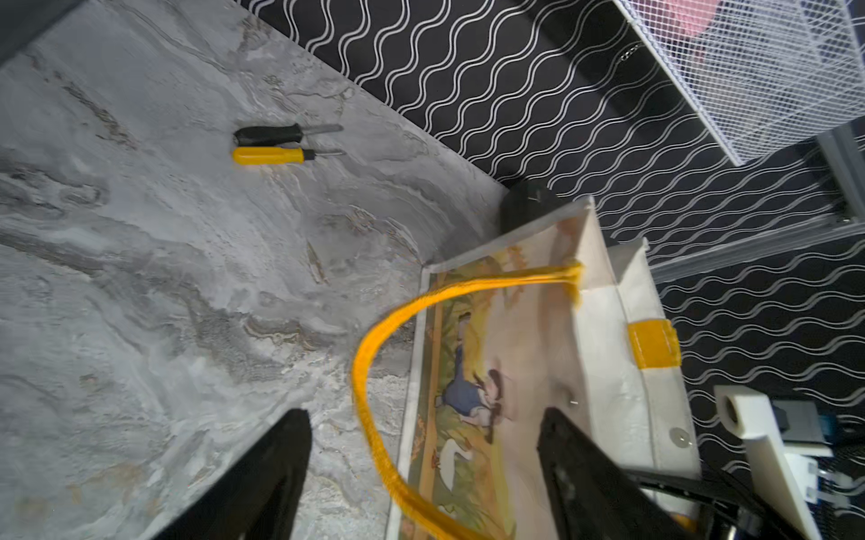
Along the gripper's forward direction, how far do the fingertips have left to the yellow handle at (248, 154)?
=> Still 11.3 inches.
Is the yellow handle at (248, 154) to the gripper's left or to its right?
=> Left, that's it.
